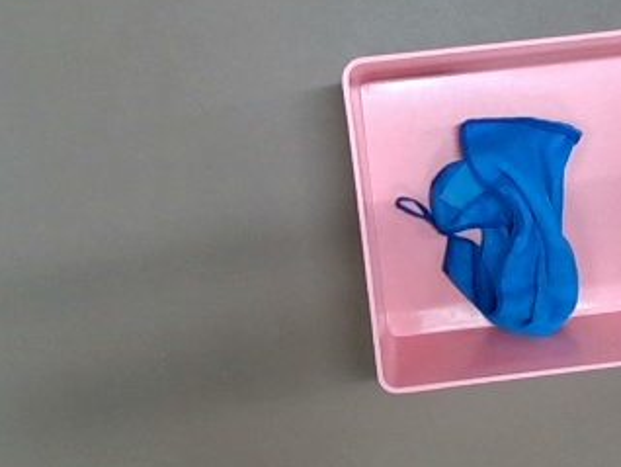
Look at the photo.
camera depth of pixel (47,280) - 66 cm
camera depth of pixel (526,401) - 65 cm
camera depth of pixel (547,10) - 59 cm
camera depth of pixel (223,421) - 67 cm
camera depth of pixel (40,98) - 63 cm
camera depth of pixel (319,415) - 66 cm
